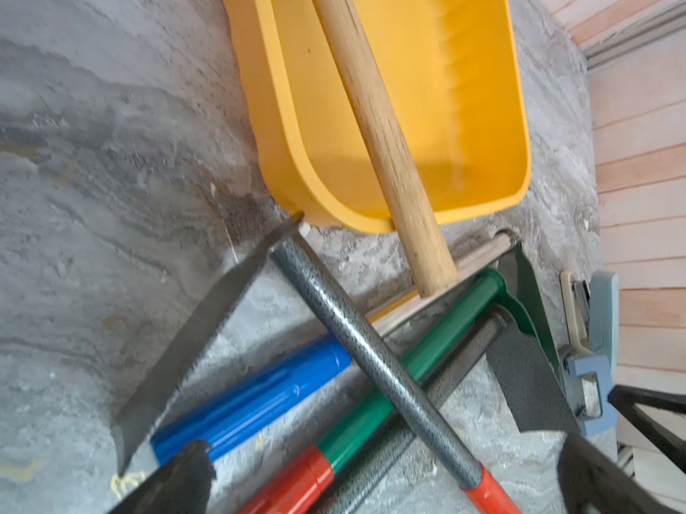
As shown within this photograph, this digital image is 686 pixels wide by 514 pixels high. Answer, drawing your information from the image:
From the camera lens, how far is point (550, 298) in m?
0.462

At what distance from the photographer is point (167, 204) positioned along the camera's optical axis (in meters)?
0.203

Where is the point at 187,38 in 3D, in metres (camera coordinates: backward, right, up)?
(-0.215, -0.088, 0.119)

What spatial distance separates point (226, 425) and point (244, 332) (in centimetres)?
5.0

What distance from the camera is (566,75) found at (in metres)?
0.559

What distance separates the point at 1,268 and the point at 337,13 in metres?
0.185

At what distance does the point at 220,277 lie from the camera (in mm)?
211

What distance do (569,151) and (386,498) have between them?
21.44 inches

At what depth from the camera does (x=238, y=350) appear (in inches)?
8.59

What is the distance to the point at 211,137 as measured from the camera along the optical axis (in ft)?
0.716

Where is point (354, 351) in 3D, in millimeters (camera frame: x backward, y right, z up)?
(-214, 8, -53)

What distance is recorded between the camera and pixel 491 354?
0.353 m

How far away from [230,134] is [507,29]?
0.249 metres

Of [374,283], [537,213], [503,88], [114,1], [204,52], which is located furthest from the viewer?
[537,213]

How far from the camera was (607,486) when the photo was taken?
6.8cm

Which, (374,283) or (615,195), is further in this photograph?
(615,195)

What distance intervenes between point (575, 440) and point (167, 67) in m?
0.243

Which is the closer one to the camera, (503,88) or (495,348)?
(503,88)

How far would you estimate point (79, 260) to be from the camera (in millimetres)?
180

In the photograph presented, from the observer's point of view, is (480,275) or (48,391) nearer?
(48,391)

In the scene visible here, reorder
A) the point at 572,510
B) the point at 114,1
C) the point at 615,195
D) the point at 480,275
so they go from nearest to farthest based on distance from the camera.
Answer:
1. the point at 572,510
2. the point at 114,1
3. the point at 480,275
4. the point at 615,195

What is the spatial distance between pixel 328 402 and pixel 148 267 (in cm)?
13.8

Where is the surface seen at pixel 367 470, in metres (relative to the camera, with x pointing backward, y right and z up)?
(-0.235, 0.017, -0.131)
